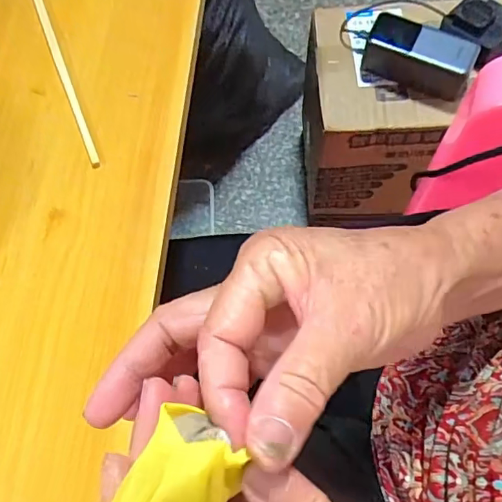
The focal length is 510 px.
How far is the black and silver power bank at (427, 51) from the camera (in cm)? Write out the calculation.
Endpoints: (366, 40), (468, 79)
Physical span ≈ 13.6 cm
Span in pixels = √((468 − 366)² + (79 − 40)²) = 109 px
Distance from the camera = focal length × physical span / span in pixels = 510 × 13.6 / 109 = 63.6 cm
